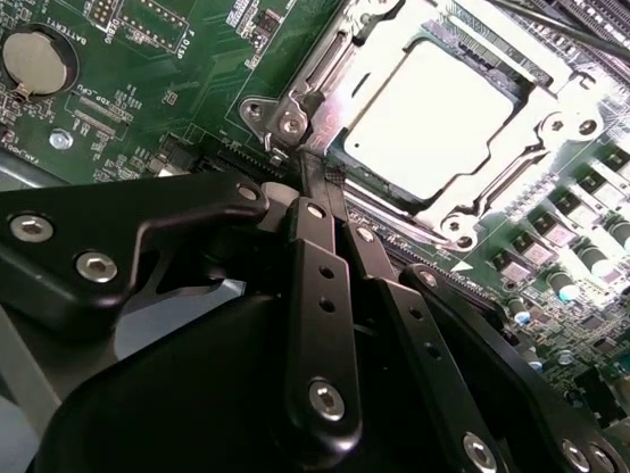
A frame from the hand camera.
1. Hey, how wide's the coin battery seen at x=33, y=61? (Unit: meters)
0.022 m
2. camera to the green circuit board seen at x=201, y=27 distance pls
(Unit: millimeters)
137 mm
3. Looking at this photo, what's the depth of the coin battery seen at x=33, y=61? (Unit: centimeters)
13.9 cm
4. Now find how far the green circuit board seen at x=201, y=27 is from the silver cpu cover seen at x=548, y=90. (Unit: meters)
0.108 m
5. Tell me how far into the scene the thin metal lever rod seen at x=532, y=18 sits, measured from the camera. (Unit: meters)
0.129 m
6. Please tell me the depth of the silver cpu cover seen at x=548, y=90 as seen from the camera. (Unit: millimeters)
136 mm
